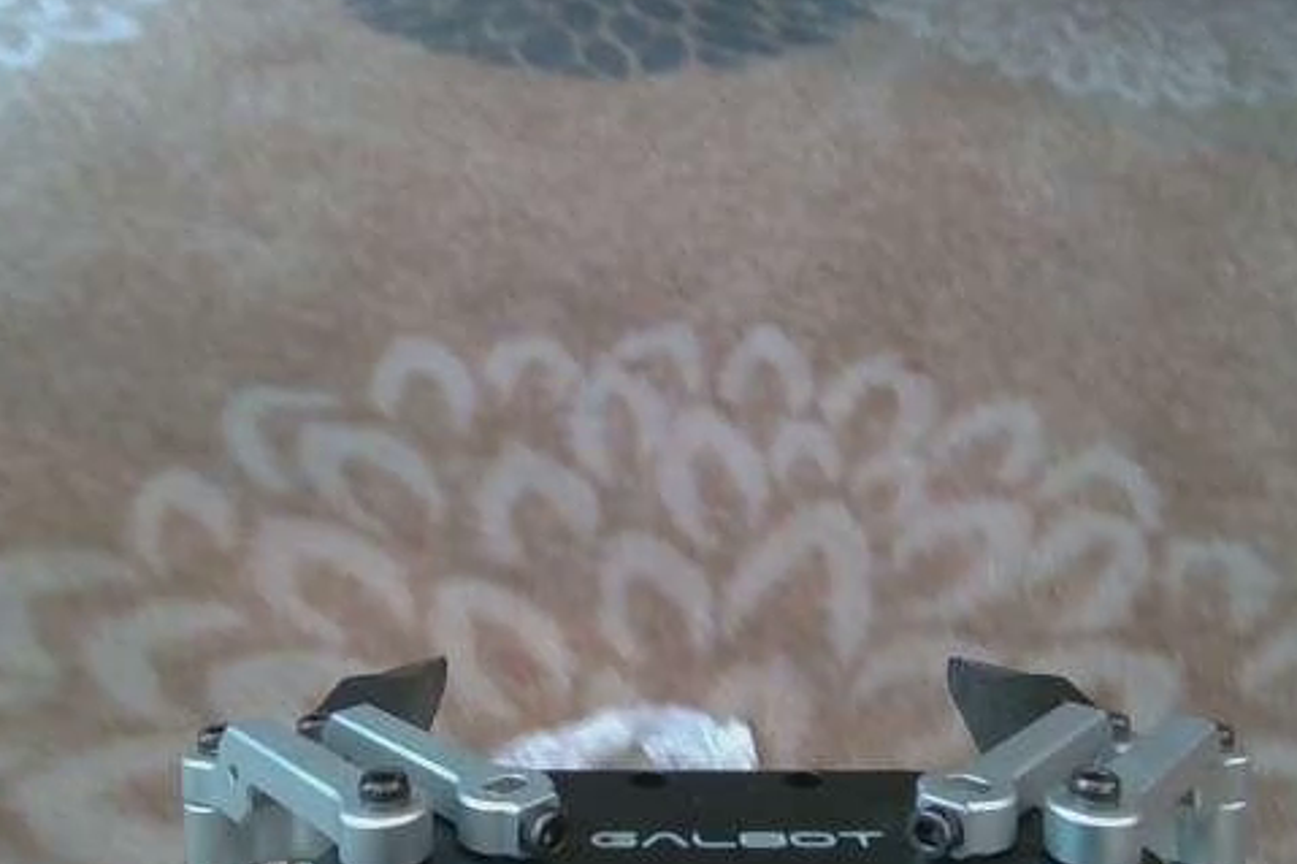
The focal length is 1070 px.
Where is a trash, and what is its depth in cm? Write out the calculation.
Pixel: (621, 738)
Endpoints: (523, 736), (754, 736)
Span in the image = 754 - 523 = 231 px
Real span ~ 6.2 cm
Depth = focal length * real span / span in the image = 1070 * 6.2 / 231 = 28.7 cm
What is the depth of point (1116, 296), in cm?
44.9
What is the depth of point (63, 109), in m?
0.53
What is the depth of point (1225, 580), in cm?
33.6
